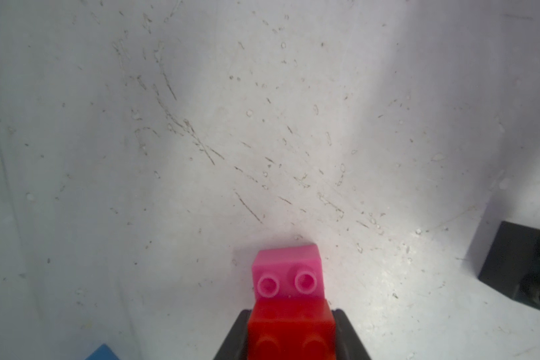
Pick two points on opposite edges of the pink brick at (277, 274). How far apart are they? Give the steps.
True size ≈ 3.0 cm
Edge pixels: (252, 277), (321, 271)
Size in the image = √((321 - 252)² + (277 - 271)²) = 69 px
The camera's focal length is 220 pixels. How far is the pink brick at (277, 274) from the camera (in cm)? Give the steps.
Distance from the camera = focal length · true size / size in the image = 220 · 3.0 / 69 = 9.6 cm
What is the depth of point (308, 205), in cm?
11.6
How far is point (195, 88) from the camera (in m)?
0.112
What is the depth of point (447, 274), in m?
0.118
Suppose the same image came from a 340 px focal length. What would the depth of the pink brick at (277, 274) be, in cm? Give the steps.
Distance from the camera = focal length · true size / size in the image = 340 · 3.0 / 69 = 14.8 cm
